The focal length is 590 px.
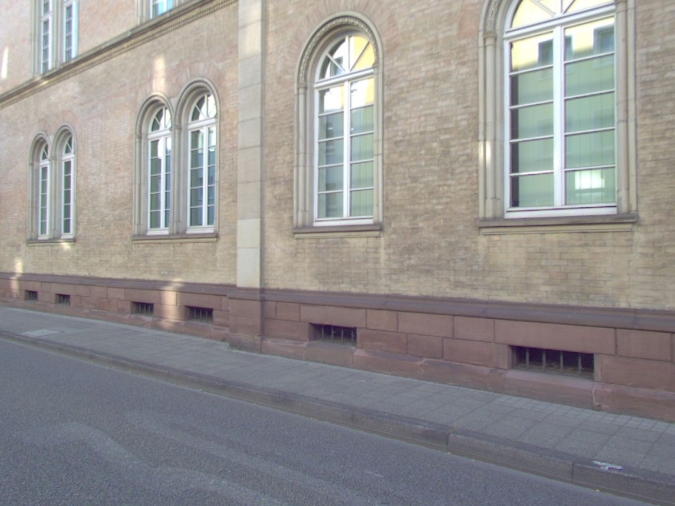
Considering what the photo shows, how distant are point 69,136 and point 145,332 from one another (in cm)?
628

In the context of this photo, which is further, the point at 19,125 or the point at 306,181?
the point at 19,125

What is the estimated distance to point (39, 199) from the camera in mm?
15253

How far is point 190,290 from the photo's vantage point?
10.3 m

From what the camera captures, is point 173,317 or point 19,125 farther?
point 19,125

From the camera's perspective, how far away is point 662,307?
5527 millimetres

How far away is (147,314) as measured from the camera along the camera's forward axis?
11.7 m

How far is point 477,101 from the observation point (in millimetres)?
6625

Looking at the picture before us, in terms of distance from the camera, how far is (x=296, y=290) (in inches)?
330

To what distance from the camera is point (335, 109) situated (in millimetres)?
8644

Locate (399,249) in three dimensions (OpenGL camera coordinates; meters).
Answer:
(0.74, 0.05, -7.29)

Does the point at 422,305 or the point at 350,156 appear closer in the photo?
the point at 422,305

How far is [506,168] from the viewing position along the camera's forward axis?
6.59 meters

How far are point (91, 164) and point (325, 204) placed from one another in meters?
6.94

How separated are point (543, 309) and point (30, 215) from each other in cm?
1371

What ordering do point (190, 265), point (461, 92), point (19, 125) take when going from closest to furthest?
1. point (461, 92)
2. point (190, 265)
3. point (19, 125)

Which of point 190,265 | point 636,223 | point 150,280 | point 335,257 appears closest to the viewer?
point 636,223

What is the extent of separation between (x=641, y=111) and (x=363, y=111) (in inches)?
150

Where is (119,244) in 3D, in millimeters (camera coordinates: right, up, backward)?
(-4606, 185, -12104)

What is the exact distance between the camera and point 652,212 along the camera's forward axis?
5.57m

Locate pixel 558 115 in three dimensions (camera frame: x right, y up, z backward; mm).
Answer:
(2294, 1401, -6292)

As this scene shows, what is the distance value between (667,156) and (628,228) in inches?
27.4

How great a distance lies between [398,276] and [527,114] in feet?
7.77
